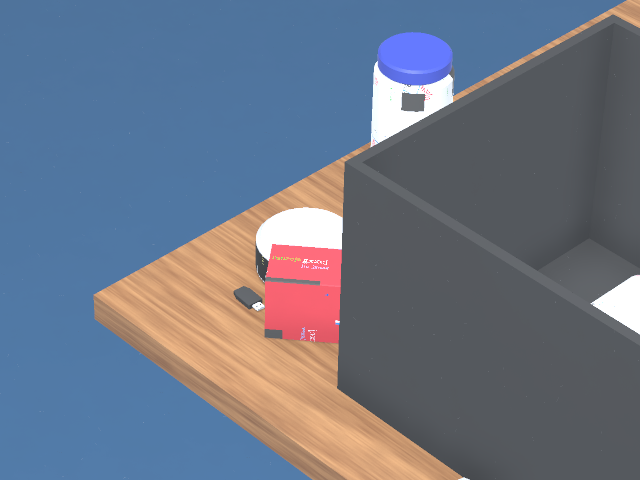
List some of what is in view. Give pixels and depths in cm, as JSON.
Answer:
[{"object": "plug", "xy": [249, 298], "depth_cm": 186.8}]

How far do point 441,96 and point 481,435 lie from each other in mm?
364

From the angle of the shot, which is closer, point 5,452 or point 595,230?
point 595,230

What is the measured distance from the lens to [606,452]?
1.572m

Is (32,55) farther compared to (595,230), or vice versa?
(32,55)

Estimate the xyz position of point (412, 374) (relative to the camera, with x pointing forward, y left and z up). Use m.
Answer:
(1.705, -0.069, -0.101)

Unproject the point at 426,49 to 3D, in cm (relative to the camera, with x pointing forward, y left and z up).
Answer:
(192.7, -9.0, 16.1)

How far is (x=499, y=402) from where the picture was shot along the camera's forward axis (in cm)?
163.9

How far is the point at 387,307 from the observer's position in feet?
5.552

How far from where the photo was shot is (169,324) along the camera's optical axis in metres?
1.847

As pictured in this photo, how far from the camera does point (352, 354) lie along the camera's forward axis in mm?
1753

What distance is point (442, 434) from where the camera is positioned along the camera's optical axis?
170.9cm

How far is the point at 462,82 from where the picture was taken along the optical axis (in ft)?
12.025

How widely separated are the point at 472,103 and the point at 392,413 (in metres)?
0.245

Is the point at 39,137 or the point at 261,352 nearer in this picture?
the point at 261,352

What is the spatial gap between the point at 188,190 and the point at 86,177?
15.8cm

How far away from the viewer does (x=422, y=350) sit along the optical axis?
1.682 meters

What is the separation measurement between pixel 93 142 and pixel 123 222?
0.211 m
